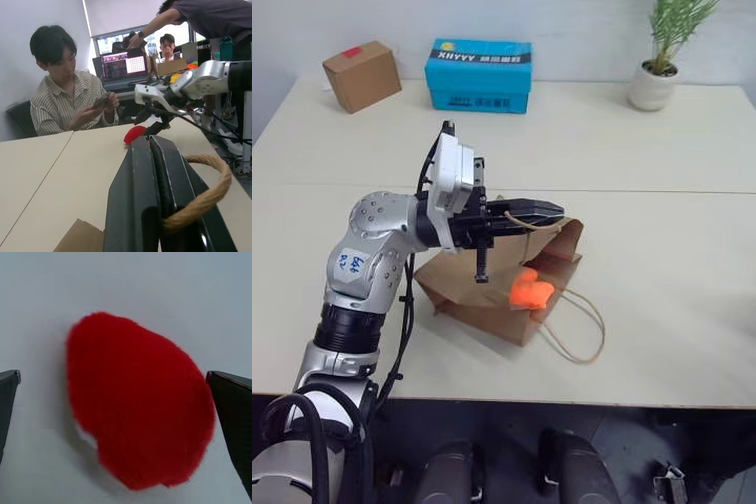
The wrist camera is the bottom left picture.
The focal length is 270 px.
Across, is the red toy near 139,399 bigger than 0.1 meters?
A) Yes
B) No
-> B) No
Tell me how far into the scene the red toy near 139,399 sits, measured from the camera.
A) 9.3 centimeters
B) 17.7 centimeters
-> A) 9.3 centimeters
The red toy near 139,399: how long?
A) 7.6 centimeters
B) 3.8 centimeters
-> A) 7.6 centimeters
